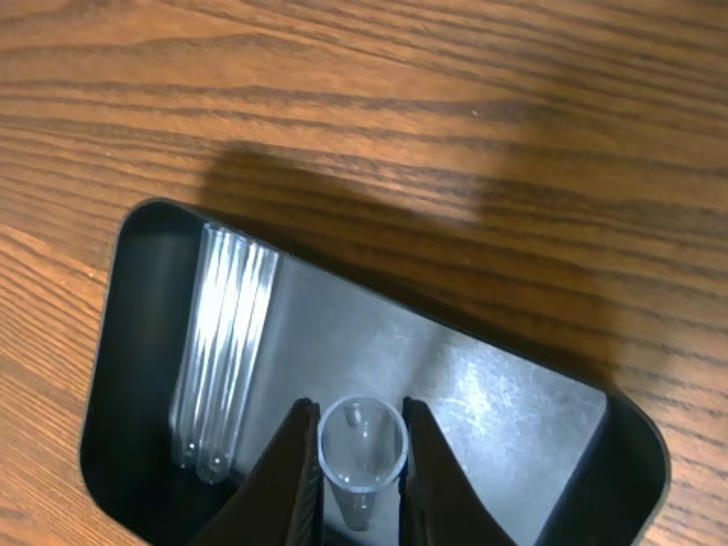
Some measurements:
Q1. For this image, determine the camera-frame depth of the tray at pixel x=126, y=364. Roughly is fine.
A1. 193 millimeters

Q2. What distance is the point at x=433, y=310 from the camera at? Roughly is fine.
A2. 178 millimeters

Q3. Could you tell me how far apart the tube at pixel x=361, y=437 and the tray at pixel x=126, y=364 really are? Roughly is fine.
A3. 114 millimeters

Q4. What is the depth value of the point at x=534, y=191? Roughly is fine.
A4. 161 millimeters

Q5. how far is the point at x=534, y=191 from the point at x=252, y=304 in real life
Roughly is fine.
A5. 114 millimeters

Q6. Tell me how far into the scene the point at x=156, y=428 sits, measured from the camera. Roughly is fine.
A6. 217 millimeters

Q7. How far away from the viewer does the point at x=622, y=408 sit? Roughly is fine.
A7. 143 millimeters

